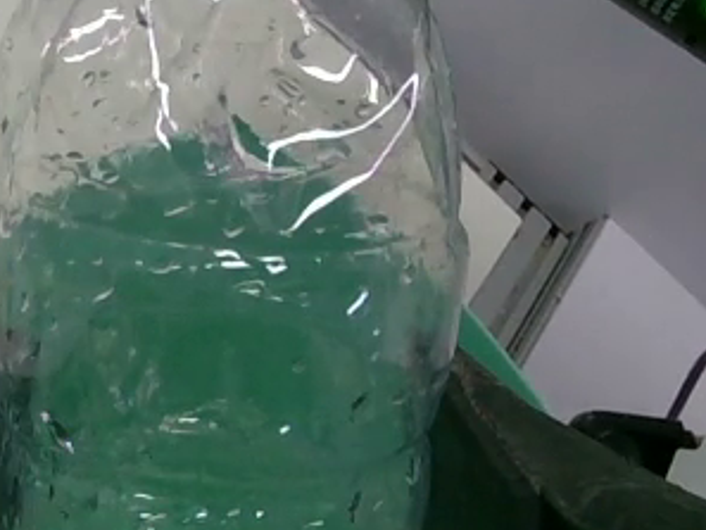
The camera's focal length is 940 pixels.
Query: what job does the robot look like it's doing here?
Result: probably handling a clear plastic bottle
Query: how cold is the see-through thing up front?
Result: can't tell from a photo
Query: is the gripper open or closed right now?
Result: i can't tell, since the gripper's fingers aren't clearly visible in this shot.
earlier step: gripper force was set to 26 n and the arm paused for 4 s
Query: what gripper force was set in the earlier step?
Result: 26 n
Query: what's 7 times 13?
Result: 91
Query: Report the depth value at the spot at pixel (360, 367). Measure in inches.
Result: Maybe 4.4 in.
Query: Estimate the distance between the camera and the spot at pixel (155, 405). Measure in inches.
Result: The spot at pixel (155, 405) sits about 4.1 in away.
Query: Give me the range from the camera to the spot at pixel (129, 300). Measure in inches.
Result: The camera is 4.1 in from the spot at pixel (129, 300).
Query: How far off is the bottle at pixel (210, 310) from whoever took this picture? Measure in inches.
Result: Roughly 4.1 in from the viewpoint.
